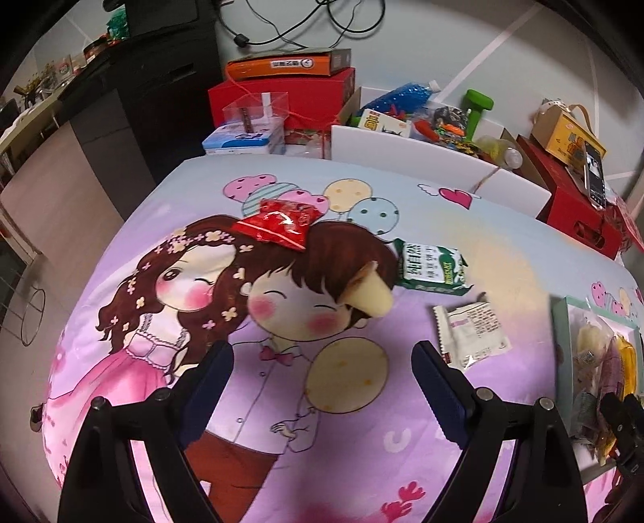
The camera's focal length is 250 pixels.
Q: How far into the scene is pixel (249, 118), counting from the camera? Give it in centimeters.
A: 36.8 centimeters
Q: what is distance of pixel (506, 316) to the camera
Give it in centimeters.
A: 20.5 centimeters
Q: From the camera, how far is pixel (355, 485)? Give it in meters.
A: 0.135 meters
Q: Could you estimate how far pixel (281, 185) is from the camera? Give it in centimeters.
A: 30.4 centimeters
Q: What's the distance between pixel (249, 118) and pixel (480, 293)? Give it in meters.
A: 0.450 meters
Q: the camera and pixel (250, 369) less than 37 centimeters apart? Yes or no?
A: Yes
